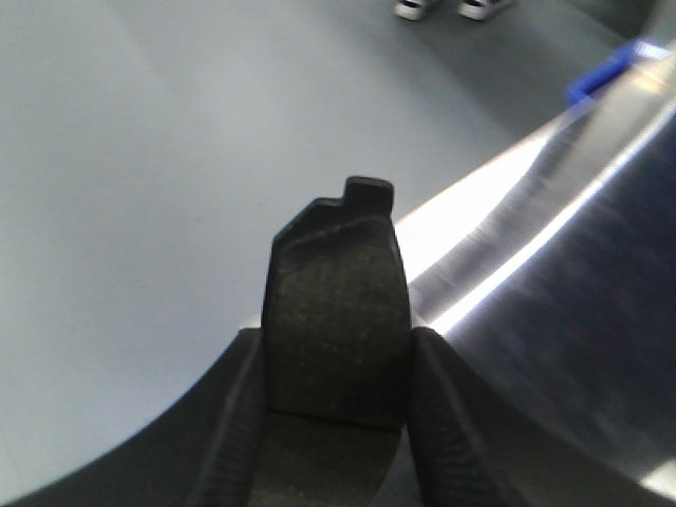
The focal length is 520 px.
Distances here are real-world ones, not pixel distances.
Distance from the point at (330,308) to the point at (454,440)?
Answer:
about 37 mm
Looking at this photo, what's the depth of the point at (660,108)?
Answer:
about 397 mm
For this image, determine the depth of the point at (454,440).
Answer:
about 86 mm
